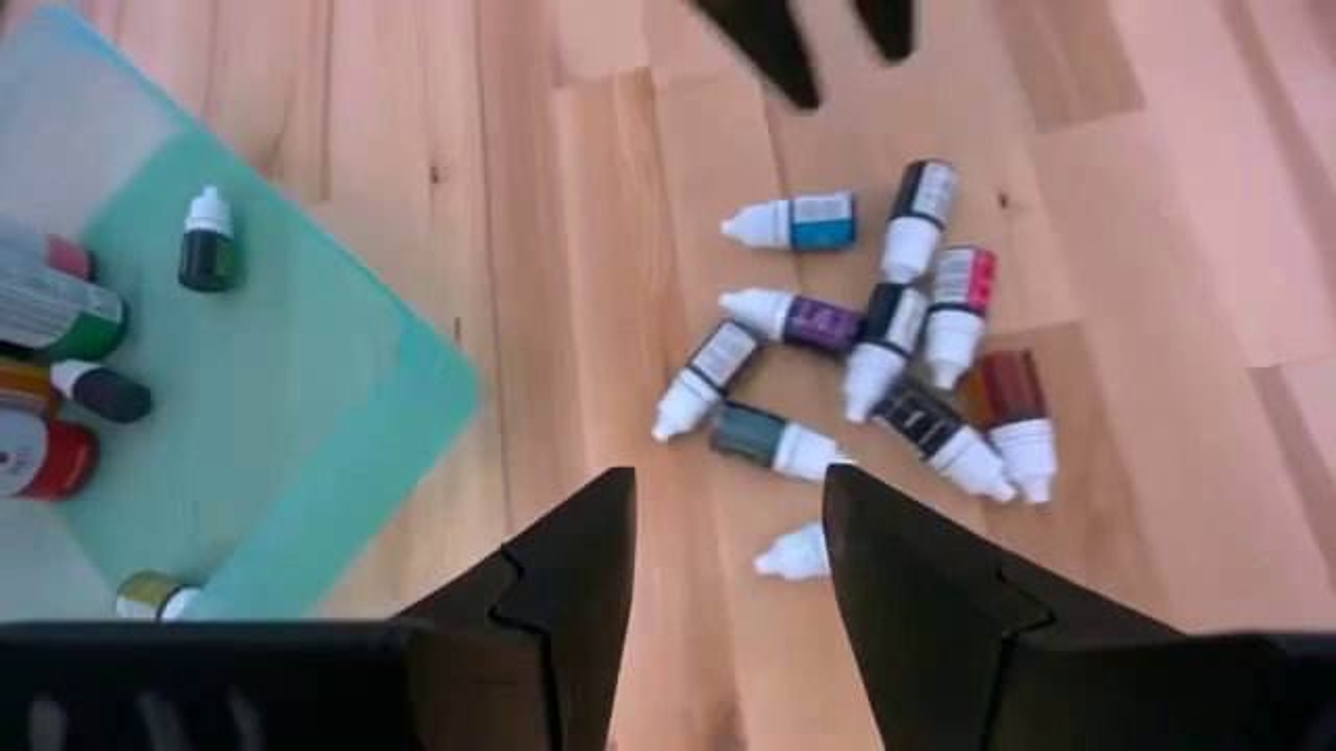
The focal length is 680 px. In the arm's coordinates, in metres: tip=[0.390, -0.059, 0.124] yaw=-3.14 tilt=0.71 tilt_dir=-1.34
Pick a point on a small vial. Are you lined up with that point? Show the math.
Small vial: at (754, 437)
Spot straight below the gripper: (774, 559)
Offset right in the image ≈ -0.004 m
Offset up in the image ≈ 0.039 m
Image right, in the arm's axes = (cos(yaw), sin(yaw)) = (cos(-3.14), sin(-3.14)) = (-1.000, -0.002)
Image up, in the arm's axes = (-sin(yaw), cos(yaw)) = (0.002, -1.000)
Move = offset right × image right + offset up × image up = -0.004 × (-1.000, -0.002) + 0.039 × (0.002, -1.000) = (0.004, -0.039) m
New position = tip + move = (0.390, -0.059) + (0.004, -0.039) = (0.394, -0.098) m
Distance to move = √(0.004² + (-0.039)²) = 0.039 m
Lined up (within 0.02 m)? 0.039 ≥ 0.02, so no
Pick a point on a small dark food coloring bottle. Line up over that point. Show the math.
Small dark food coloring bottle: at (205, 274)
Spot straight below the gripper: (774, 559)
Offset right in the image ≈ -0.236 m
Offset up in the image ≈ 0.122 m
Image right, in the arm's axes = (cos(yaw), sin(yaw)) = (cos(-3.14), sin(-3.14)) = (-1.000, -0.002)
Image up, in the arm's axes = (-sin(yaw), cos(yaw)) = (0.002, -1.000)
Move = offset right × image right + offset up × image up = -0.236 × (-1.000, -0.002) + 0.122 × (0.002, -1.000) = (0.236, -0.122) m
New position = tip + move = (0.390, -0.059) + (0.236, -0.122) = (0.626, -0.181) m
Distance to move = √(0.236² + (-0.122)²) = 0.266 m
Lined up before the move (within 0.02 m)? 0.266 ≥ 0.02, so no
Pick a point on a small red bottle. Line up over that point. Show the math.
Small red bottle: at (49, 447)
Spot straight below the gripper: (774, 559)
Offset right in the image ≈ -0.292 m
Offset up in the image ≈ 0.048 m
Image right, in the arm's axes = (cos(yaw), sin(yaw)) = (cos(-3.14), sin(-3.14)) = (-1.000, -0.002)
Image up, in the arm's axes = (-sin(yaw), cos(yaw)) = (0.002, -1.000)
Move = offset right × image right + offset up × image up = -0.292 × (-1.000, -0.002) + 0.048 × (0.002, -1.000) = (0.292, -0.047) m
New position = tip + move = (0.390, -0.059) + (0.292, -0.047) = (0.682, -0.106) m
Distance to move = √(0.292² + (-0.047)²) = 0.296 m
Lined up before the move (within 0.02 m)? 0.296 ≥ 0.02, so no
